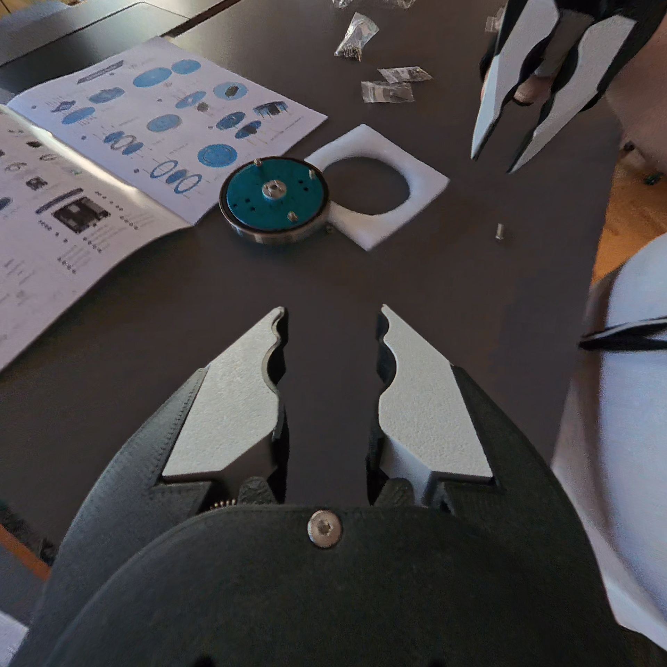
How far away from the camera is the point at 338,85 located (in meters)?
0.35

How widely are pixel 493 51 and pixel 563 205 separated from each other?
6.16 inches

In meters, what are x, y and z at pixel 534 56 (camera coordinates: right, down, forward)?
(0.148, -0.205, 0.207)

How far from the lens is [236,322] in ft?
0.71

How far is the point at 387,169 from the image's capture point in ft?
0.97

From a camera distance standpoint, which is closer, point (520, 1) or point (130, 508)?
point (130, 508)

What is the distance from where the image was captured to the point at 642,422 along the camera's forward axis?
0.627 feet

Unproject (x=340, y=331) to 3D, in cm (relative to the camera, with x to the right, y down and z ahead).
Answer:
(0.5, -0.1, 21.7)

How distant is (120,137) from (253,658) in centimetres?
41.5

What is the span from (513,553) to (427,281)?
0.699ft

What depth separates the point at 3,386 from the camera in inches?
7.41

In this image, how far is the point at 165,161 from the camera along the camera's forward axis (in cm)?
28.2

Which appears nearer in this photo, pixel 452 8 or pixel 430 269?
pixel 430 269

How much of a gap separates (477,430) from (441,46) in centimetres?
56.9

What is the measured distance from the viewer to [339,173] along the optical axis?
290mm

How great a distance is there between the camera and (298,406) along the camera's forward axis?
19.3 cm

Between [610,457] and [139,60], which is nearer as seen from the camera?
[610,457]
